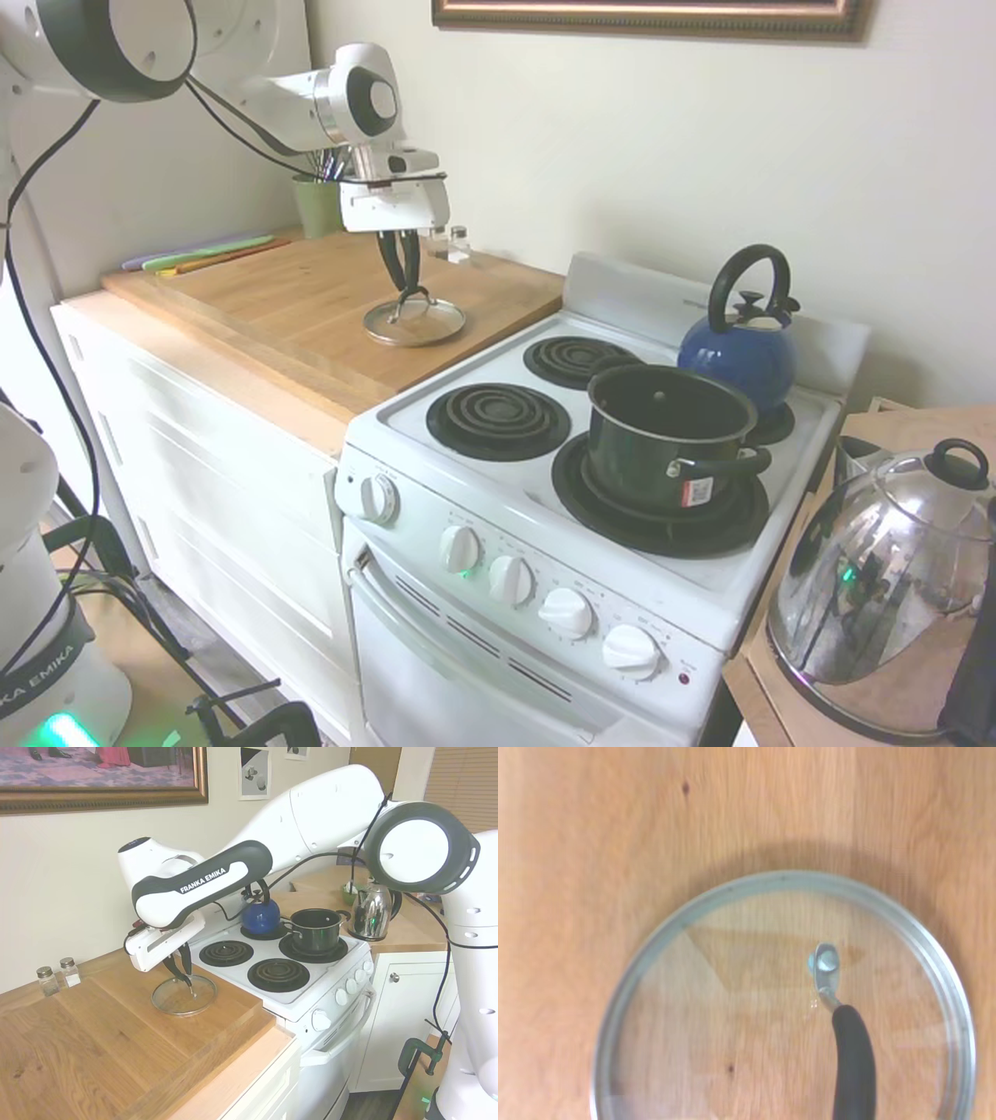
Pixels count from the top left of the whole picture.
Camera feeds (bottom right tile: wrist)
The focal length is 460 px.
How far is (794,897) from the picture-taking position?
22.2 cm

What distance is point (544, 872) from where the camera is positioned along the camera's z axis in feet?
0.67

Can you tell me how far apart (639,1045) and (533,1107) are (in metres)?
0.05

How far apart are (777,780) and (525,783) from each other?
112 millimetres

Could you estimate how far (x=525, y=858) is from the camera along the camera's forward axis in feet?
0.67

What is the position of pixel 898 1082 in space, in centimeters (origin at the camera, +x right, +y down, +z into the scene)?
(7.4, 7.5, 24.0)

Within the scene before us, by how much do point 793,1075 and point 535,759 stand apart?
185mm

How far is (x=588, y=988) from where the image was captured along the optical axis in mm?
210

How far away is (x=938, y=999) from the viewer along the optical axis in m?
0.24

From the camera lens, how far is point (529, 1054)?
0.673ft

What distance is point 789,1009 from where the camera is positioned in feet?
0.74

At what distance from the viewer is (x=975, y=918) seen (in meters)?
0.26

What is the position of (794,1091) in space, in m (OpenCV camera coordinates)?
(0.020, 0.076, 0.230)

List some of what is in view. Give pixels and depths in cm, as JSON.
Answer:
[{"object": "lid", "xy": [784, 1004], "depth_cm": 22.6}]

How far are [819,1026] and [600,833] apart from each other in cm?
13.7
